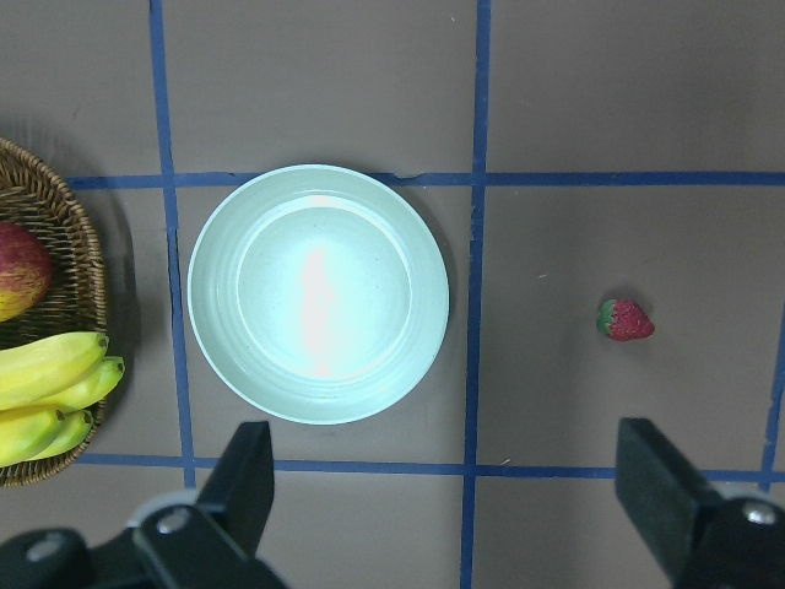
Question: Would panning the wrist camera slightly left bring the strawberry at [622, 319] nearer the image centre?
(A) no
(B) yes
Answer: A

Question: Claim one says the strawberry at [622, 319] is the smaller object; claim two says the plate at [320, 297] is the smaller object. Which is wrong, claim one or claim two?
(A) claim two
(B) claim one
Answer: A

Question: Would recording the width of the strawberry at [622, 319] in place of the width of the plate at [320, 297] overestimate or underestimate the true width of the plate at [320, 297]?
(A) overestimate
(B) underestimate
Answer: B

